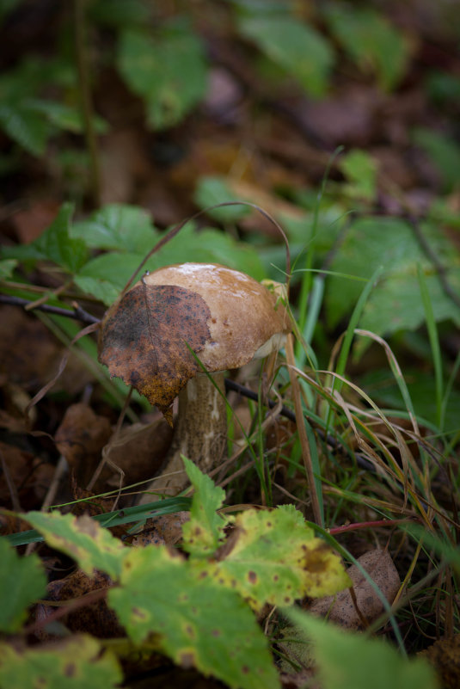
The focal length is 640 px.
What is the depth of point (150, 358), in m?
0.249
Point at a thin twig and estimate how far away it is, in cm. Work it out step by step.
Pixel: (303, 431)
Endpoints: (287, 336), (320, 524)
Apparent size = sqrt((320 - 287)^2 + (524 - 336)^2) = 191 px
True size: about 8.3 cm
Depth = focal length * true size / apparent size = 640 * 8.3 / 191 = 27.8 cm
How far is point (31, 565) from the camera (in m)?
0.198
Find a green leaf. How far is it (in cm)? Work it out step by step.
Pixel: (174, 252)
Endpoints: (75, 276), (252, 247)
Apparent size = sqrt((252 - 75)^2 + (276 - 247)^2) = 179 px
True size: about 9.9 cm
Depth = focal length * true size / apparent size = 640 * 9.9 / 179 = 35.4 cm
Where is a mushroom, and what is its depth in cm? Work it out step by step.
Pixel: (171, 363)
Endpoints: (164, 492), (207, 263)
Apparent size = sqrt((207 - 164)^2 + (492 - 263)^2) = 233 px
True size: about 9.5 cm
Depth = focal length * true size / apparent size = 640 * 9.5 / 233 = 26.1 cm
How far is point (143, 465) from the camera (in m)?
0.320
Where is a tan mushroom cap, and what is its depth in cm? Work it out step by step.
Pixel: (230, 311)
Endpoints: (173, 265), (274, 349)
Apparent size = sqrt((274 - 173)^2 + (349 - 265)^2) = 131 px
True size: about 5.5 cm
Depth = focal length * true size / apparent size = 640 * 5.5 / 131 = 26.9 cm
